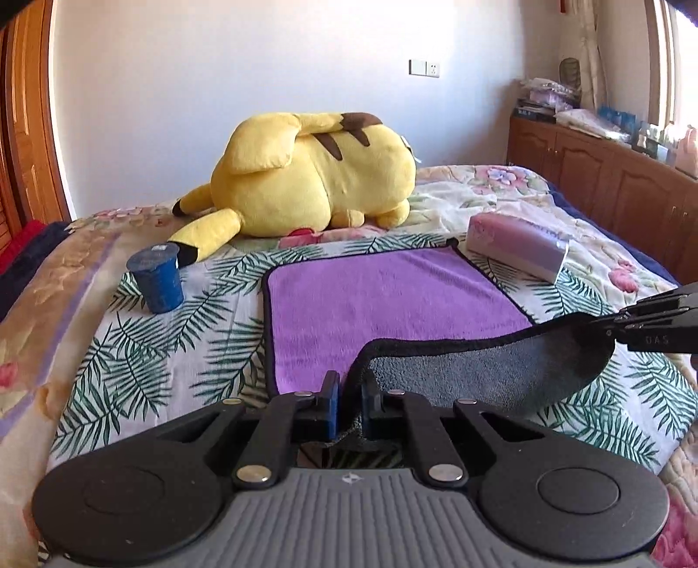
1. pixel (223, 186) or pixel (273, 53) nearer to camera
pixel (223, 186)
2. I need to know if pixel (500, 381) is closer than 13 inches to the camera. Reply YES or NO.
YES
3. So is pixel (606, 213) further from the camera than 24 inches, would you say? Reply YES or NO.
YES
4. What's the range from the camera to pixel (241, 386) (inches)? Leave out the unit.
10.3
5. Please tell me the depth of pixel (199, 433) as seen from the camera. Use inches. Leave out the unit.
3.1
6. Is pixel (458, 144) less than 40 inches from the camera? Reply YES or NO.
NO
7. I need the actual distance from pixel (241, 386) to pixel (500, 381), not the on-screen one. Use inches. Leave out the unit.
8.1
